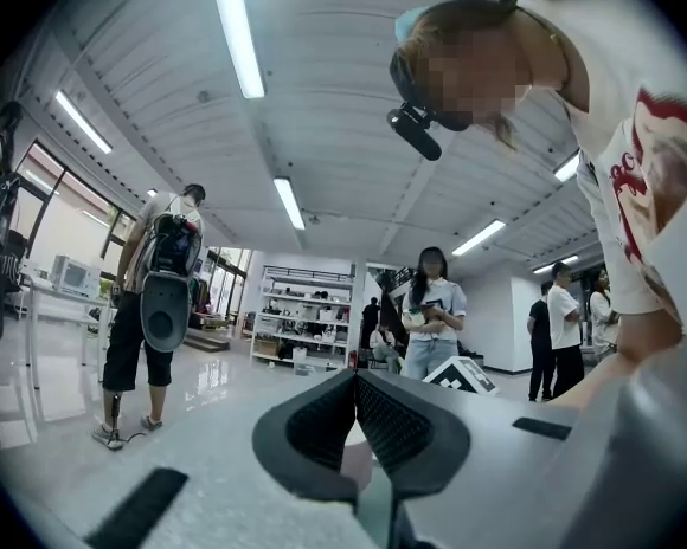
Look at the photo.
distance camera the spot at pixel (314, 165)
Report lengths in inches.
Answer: 86.3
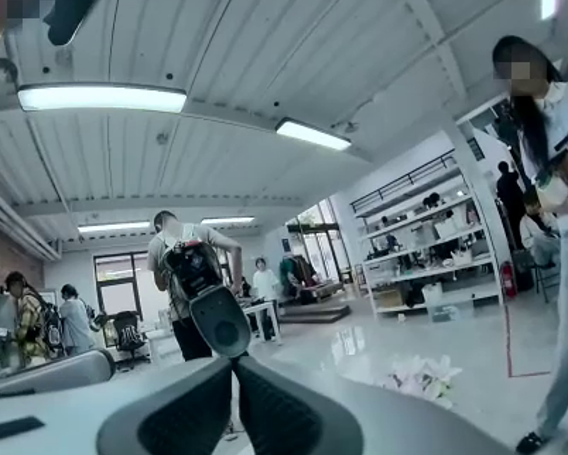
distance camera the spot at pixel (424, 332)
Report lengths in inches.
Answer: 95.8
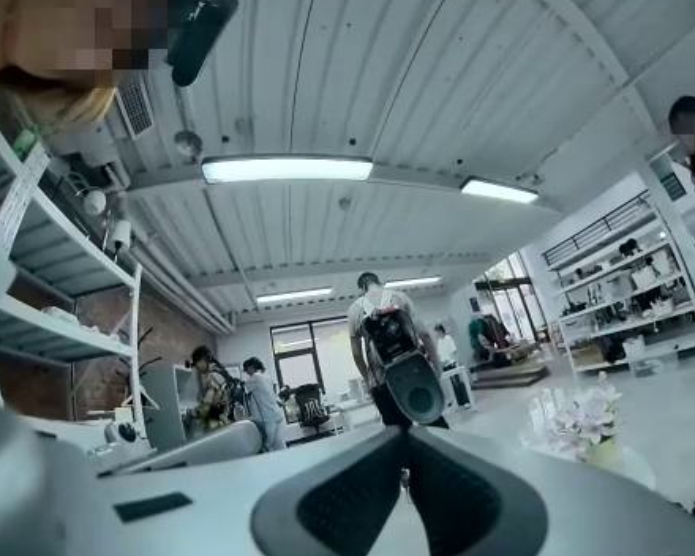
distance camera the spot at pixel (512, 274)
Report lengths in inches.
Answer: 210.5
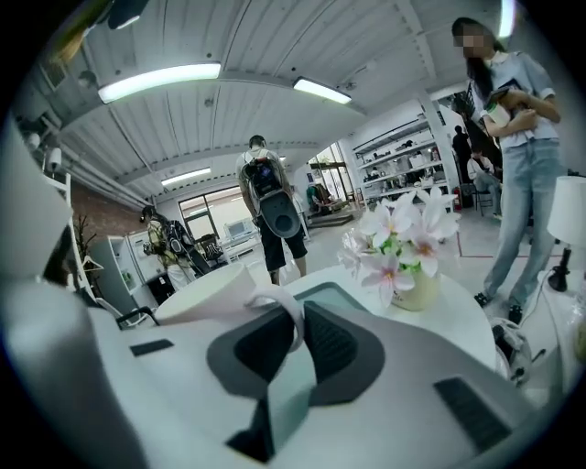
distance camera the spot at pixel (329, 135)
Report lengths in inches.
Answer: 150.1
